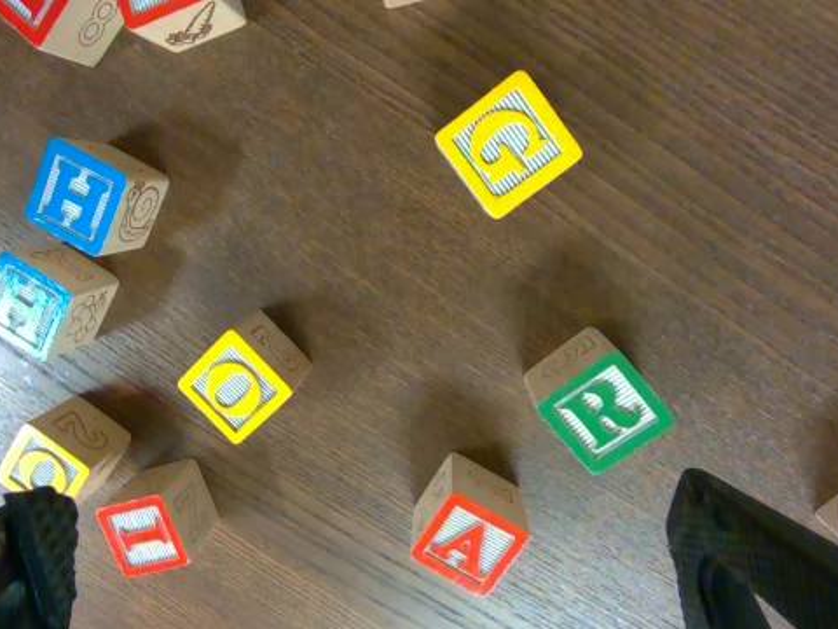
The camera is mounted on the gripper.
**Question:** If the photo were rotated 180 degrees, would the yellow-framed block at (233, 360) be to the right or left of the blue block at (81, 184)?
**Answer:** left

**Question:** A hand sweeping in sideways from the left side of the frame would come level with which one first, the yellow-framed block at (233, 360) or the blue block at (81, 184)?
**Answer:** the blue block

